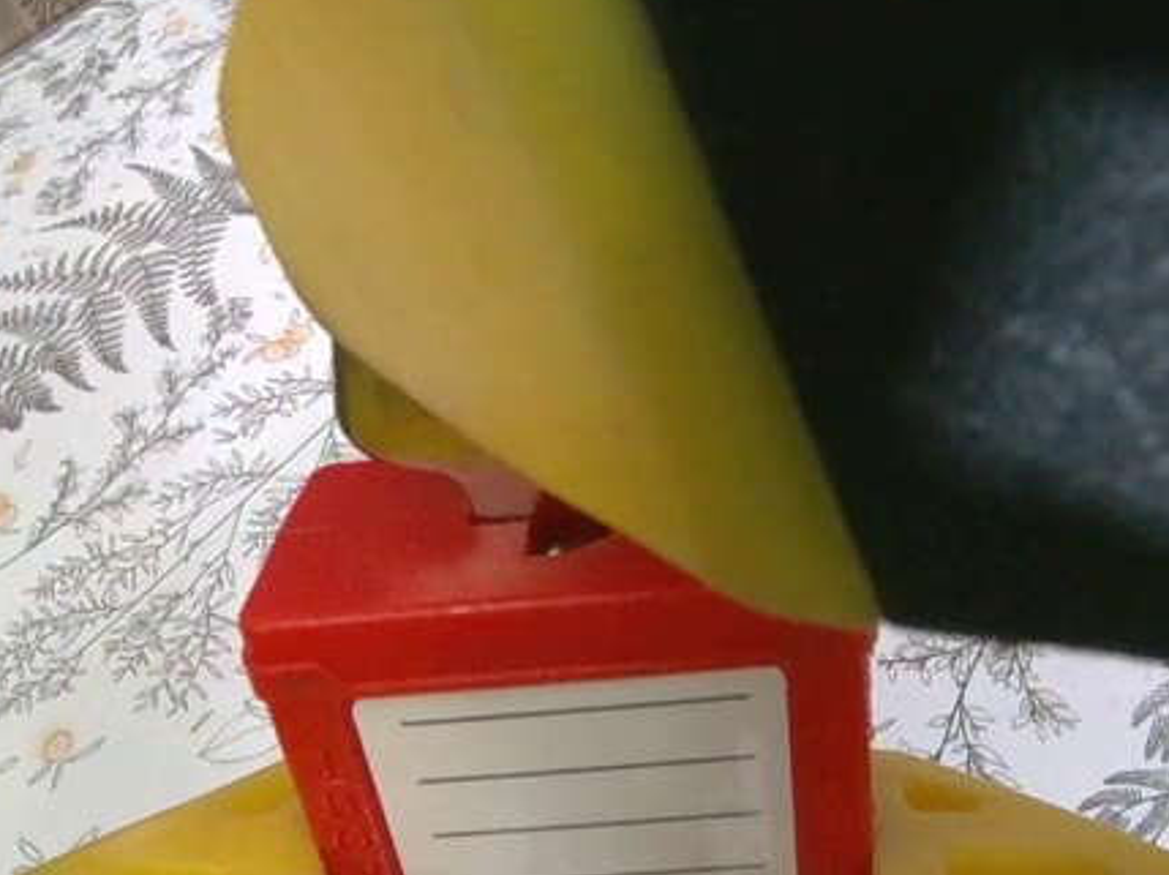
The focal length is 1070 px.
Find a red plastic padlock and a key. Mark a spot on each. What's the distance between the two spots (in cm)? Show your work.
Red plastic padlock: pixel (581, 827), depth ≈ 6.9 cm
Key: pixel (538, 524), depth ≈ 7.0 cm
Gap in the image plane ≈ 2.0 cm
Depth gap = 7.0 - 6.9 = 0.1 cm
Straight-line distance = sqrt(gap in the image plane^2 + depth gap^2) = sqrt(2.0^2 + 0.1^2) = 2.0 cm
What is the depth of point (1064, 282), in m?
0.03
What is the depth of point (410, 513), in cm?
7.2
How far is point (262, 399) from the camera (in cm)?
35.6
